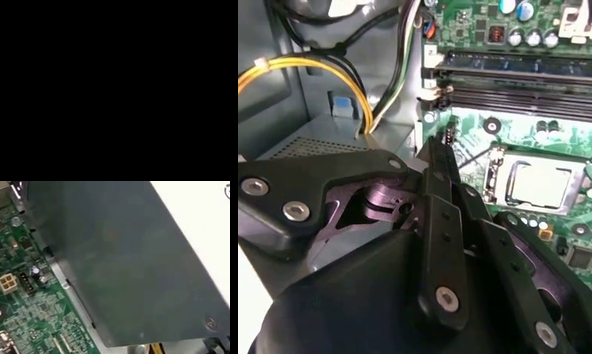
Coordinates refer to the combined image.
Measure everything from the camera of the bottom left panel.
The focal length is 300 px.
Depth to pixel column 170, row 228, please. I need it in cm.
From the look of it, pixel column 170, row 228 is 10.3 centimetres from the camera.
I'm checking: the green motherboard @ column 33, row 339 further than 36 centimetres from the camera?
No.
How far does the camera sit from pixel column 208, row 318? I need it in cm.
Measured from the camera, pixel column 208, row 318 is 10.7 centimetres away.
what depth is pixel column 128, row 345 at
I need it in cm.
The depth of pixel column 128, row 345 is 18.7 centimetres.
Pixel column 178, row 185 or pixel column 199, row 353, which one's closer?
Depth-wise, of pixel column 199, row 353 and pixel column 178, row 185, the nearer is pixel column 178, row 185.
